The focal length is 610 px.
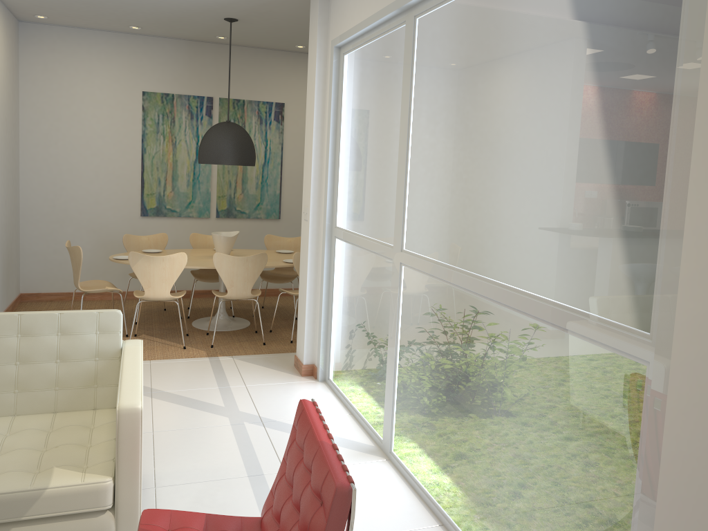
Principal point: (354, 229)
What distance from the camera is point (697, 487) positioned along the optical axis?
1.59 meters

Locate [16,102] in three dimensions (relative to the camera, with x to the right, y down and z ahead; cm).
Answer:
(-374, -141, 680)

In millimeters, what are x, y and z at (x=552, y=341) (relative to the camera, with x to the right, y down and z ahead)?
(733, 415, 2258)

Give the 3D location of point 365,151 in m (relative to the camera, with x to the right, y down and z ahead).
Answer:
(0.08, -0.54, 4.18)

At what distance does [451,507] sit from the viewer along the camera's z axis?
297 cm

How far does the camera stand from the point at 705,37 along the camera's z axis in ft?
5.21

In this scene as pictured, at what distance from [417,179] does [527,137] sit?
103cm

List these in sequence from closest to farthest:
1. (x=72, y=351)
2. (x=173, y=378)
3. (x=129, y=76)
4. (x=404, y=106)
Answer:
1. (x=72, y=351)
2. (x=404, y=106)
3. (x=173, y=378)
4. (x=129, y=76)

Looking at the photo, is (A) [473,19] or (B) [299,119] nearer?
(A) [473,19]

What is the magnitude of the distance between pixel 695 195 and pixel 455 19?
5.65 feet

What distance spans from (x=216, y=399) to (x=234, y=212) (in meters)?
3.70

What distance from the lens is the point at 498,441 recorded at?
259 centimetres

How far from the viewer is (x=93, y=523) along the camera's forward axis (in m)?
2.45

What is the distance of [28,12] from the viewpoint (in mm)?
6412

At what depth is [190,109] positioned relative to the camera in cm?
752

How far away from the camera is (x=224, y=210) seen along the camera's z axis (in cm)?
778

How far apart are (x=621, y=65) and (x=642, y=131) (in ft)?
0.79

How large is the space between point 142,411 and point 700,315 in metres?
2.03

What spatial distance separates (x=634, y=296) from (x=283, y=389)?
11.0 ft

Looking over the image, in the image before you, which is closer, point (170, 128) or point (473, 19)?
point (473, 19)

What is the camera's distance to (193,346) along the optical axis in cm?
577

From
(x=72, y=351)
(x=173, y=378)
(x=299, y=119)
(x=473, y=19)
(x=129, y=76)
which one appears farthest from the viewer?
(x=299, y=119)

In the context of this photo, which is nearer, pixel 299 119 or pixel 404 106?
pixel 404 106
